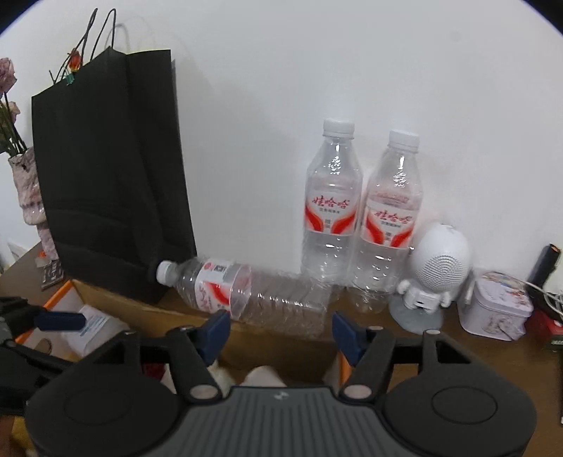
Operator: For this photo, is pixel column 119, row 279 or the spot at column 498, row 305 closer to the camera? Reply in plain English.
Robot: Comparing pixel column 119, row 279 with the spot at column 498, row 305, the nearer to the camera is the spot at column 498, row 305.
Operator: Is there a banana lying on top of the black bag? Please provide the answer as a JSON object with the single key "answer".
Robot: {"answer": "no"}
Operator: Does the gap between the lens and pixel column 455, row 185 exceed 43 centimetres? Reply YES or NO.
Robot: NO
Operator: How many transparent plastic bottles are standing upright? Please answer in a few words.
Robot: Two bottles
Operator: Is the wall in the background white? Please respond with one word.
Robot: Yes
Operator: How much more depth does pixel column 198, row 229 have than pixel column 347, row 97, in centimetres? No need to be exact. Reply in plain English.
Robot: Pixel column 198, row 229 is farther from the camera than pixel column 347, row 97 by 15 centimetres.
Operator: What's the camera depth reading for the black paper bag at column 113, row 175, in centimetres? No need to be exact. Reply in plain English.
Robot: The black paper bag at column 113, row 175 appears at a camera distance of 24 centimetres.
